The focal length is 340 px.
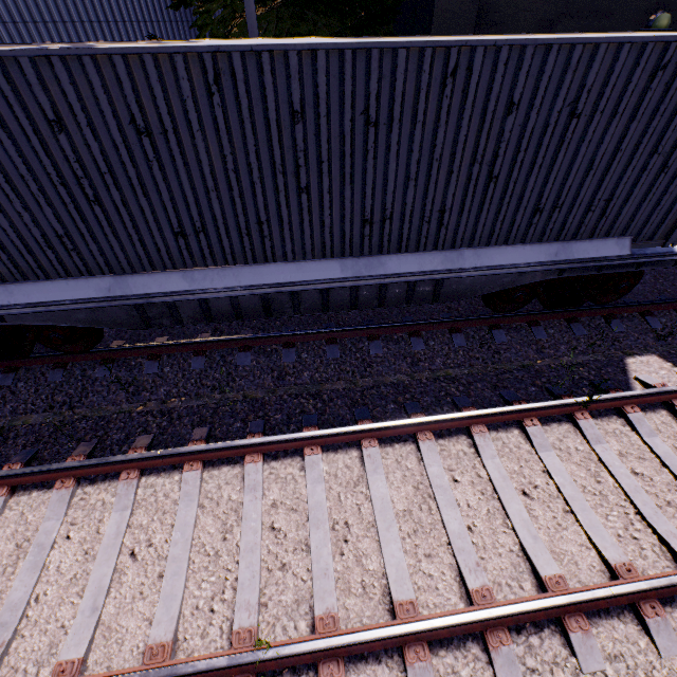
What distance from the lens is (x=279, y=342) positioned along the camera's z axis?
240 inches

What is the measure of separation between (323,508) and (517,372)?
3907 millimetres

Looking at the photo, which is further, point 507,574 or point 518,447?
point 518,447

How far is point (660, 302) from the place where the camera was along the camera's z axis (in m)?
6.58

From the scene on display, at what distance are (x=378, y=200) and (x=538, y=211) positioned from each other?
7.87 feet

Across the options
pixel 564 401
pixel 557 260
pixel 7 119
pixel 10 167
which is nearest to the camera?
pixel 7 119

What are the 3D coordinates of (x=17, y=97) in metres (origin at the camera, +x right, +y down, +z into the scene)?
(-3.19, -2.39, 3.36)

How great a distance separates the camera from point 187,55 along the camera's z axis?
333 cm

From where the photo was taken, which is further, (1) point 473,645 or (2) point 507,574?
(2) point 507,574

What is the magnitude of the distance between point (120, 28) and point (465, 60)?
30.8 ft

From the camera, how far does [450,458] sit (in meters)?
4.50

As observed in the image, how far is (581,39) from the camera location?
142 inches

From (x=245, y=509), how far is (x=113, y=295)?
3.40m

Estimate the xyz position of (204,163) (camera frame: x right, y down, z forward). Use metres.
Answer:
(-1.56, -2.04, 3.95)

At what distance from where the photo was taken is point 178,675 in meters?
2.81

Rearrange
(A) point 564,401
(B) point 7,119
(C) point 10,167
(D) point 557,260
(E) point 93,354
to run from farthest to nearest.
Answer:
(E) point 93,354 → (D) point 557,260 → (A) point 564,401 → (C) point 10,167 → (B) point 7,119

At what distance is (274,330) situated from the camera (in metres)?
6.41

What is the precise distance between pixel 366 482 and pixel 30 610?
3.65 meters

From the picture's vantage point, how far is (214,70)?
340 centimetres

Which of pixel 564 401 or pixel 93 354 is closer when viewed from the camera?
pixel 564 401

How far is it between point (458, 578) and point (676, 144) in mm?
6110

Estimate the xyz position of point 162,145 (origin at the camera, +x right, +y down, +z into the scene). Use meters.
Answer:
(-1.98, -2.17, 3.80)

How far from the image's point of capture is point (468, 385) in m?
5.51
